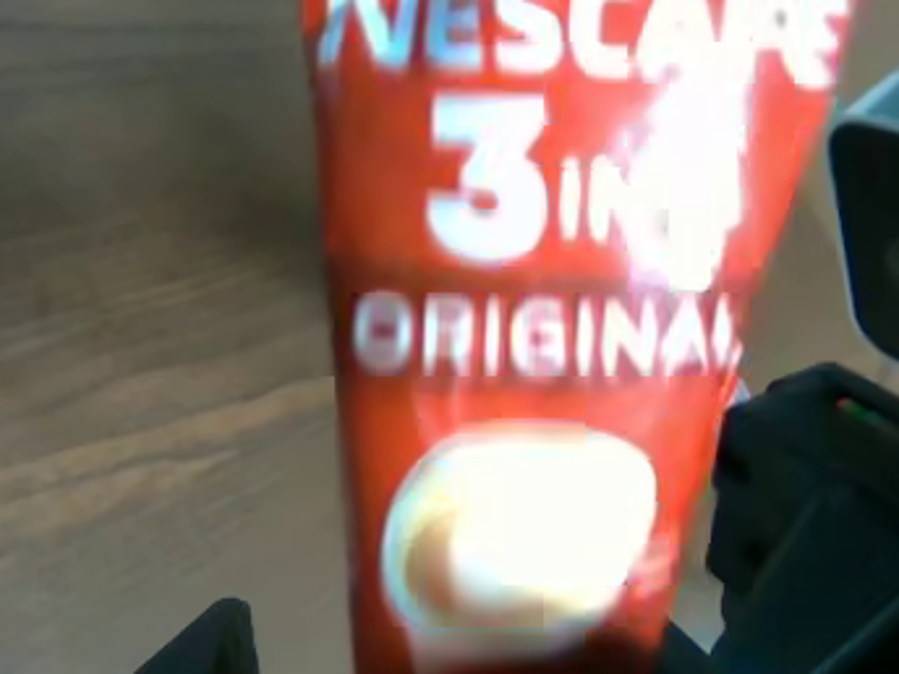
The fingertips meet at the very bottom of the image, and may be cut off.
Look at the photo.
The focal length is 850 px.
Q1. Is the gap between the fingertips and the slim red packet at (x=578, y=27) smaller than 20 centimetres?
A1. Yes

